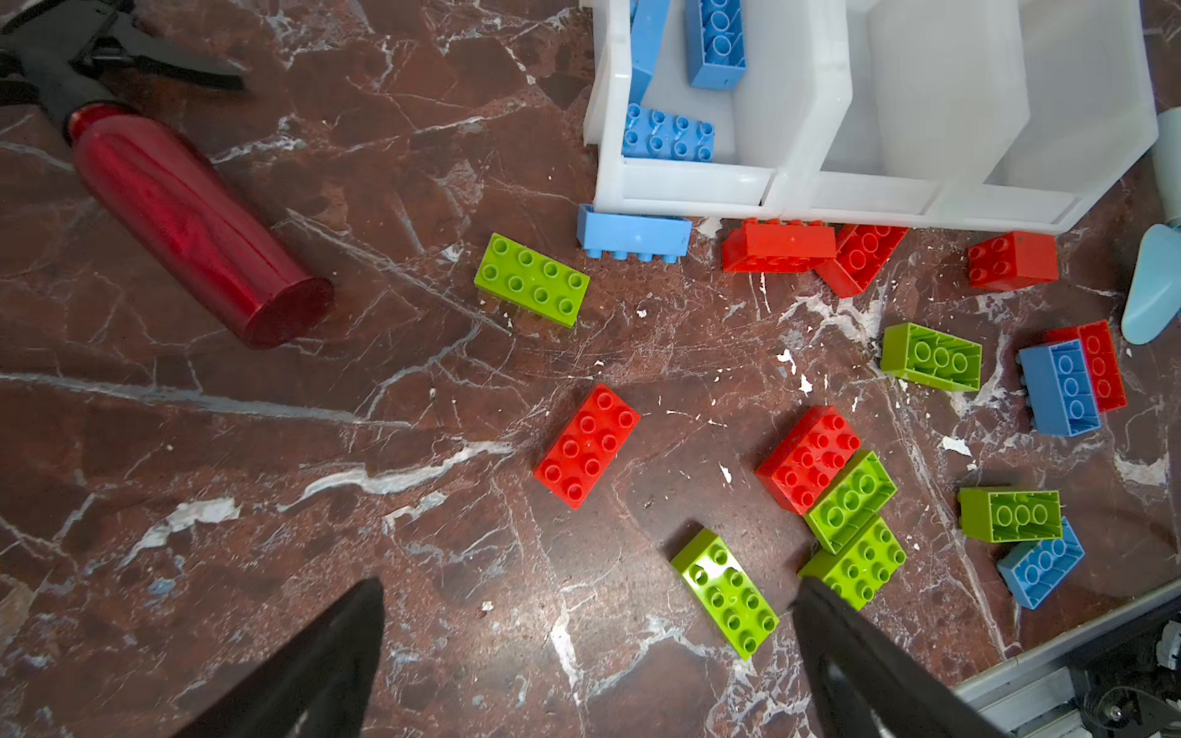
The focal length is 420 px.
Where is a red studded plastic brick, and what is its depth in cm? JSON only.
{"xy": [586, 444], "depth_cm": 23.9}
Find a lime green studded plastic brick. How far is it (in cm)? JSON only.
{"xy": [531, 278], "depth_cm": 25.0}
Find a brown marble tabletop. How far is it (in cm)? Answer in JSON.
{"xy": [256, 448], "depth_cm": 22.4}
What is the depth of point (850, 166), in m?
0.31
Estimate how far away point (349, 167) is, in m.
0.24
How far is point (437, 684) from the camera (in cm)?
23.2
